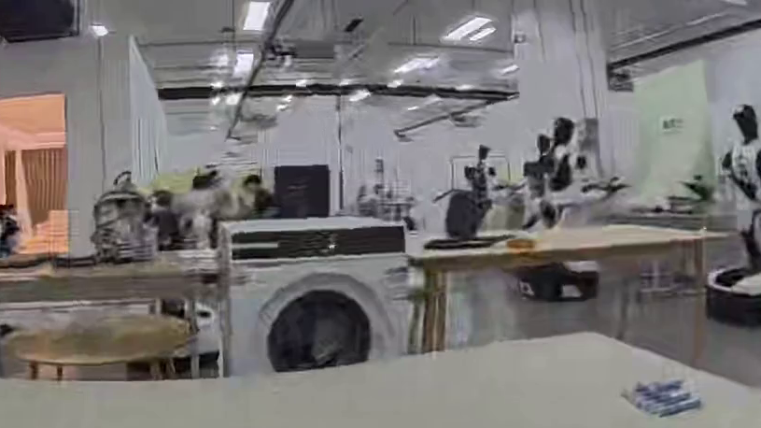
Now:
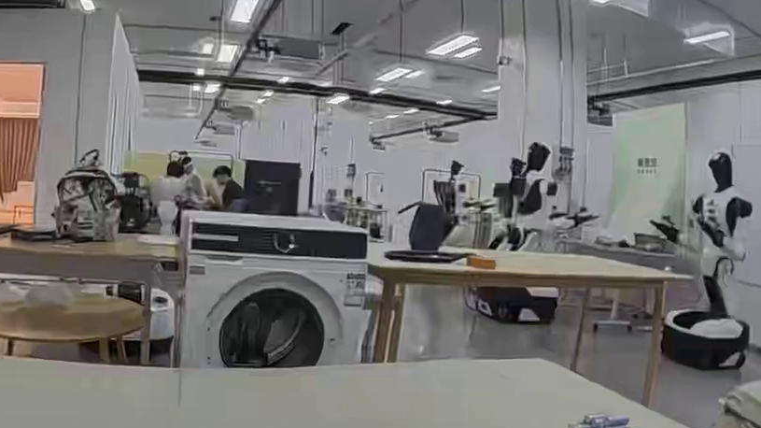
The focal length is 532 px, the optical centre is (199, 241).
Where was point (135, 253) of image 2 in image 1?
[177, 270]
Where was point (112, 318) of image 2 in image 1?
[159, 336]
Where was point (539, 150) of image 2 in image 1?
[564, 124]
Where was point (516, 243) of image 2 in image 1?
[552, 220]
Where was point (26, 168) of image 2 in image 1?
[57, 197]
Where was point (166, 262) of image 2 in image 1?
[207, 275]
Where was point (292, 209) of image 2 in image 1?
[325, 210]
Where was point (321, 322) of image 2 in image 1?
[367, 319]
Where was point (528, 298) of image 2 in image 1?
[568, 274]
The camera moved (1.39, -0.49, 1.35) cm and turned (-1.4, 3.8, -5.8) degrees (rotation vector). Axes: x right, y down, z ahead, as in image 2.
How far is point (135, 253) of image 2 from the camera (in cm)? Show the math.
In image 1: (177, 270)
Lens distortion: small
With the camera's turn undone = (177, 270) rotated by (1.4, -3.8, 5.8) degrees = (139, 253)
Parallax in x = 139 - 135 = 4 px, too small to triangulate
Depth ≈ 176.1 cm
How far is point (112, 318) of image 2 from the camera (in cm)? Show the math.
In image 1: (159, 336)
Lens distortion: small
With the camera's turn undone = (159, 336) rotated by (1.4, -3.8, 5.8) degrees = (115, 317)
Parallax in x = 115 - 112 = 3 px, too small to triangulate
Depth ≈ 204.3 cm
